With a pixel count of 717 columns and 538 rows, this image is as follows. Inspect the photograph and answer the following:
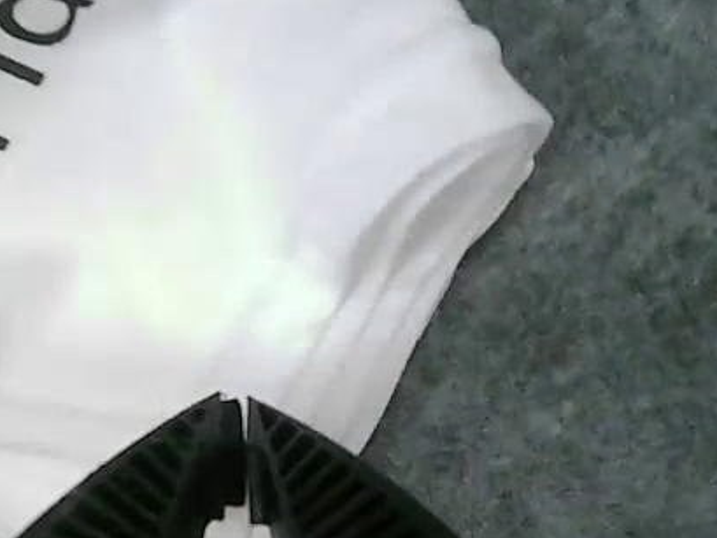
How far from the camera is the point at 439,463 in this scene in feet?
0.596

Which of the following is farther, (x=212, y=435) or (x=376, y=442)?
(x=376, y=442)

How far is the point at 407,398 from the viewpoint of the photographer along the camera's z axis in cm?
17.5

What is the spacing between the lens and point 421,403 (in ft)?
0.578

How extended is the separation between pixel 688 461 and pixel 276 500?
0.119 meters

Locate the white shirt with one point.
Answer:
[183, 162]

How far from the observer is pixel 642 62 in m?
0.158

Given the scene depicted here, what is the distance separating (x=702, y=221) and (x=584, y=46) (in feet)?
0.145

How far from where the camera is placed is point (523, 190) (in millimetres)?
163

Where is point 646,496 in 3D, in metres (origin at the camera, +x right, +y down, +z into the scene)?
(0.066, 0.053, 0.189)

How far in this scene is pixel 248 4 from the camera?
14.5 centimetres

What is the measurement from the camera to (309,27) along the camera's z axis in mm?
144

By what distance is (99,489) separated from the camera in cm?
10.3

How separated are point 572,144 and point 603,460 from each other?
7.3 cm

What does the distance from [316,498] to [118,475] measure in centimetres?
2.7

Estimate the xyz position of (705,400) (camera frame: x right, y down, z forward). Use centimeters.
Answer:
(7.6, 2.9, 18.3)

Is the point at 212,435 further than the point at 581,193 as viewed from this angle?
No
